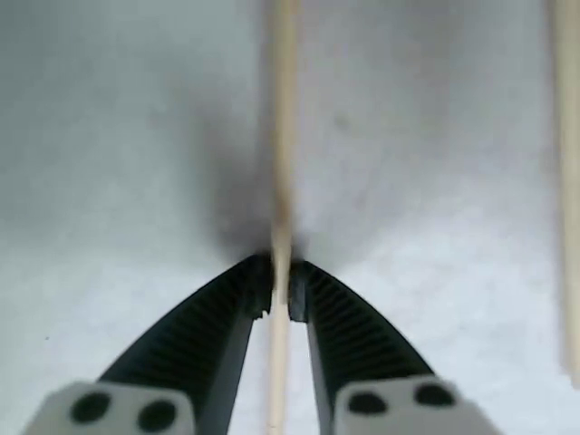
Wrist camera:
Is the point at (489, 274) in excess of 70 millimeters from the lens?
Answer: yes
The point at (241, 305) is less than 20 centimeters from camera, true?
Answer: yes
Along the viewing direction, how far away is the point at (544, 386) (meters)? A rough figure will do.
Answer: approx. 0.17 meters
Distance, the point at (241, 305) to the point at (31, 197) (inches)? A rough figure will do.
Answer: approx. 3 inches
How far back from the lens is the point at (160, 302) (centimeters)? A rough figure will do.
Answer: approx. 15 centimeters
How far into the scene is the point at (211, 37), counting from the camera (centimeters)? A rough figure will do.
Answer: approx. 11 centimeters
